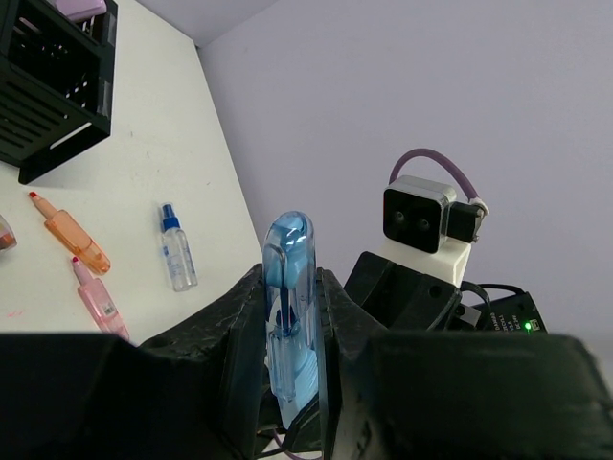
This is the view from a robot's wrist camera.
<question>What is the current distance between the fingertips and the translucent blue plastic pen @ column 288, row 253?</question>
<answer>Around 0.036 meters</answer>
<question>What is the current distance between the fingertips and the pink highlighter @ column 92, row 291?</question>
<answer>Around 0.351 meters</answer>
<question>What is the current distance between the fingertips and the orange highlighter @ column 60, row 222?</question>
<answer>Around 0.362 meters</answer>
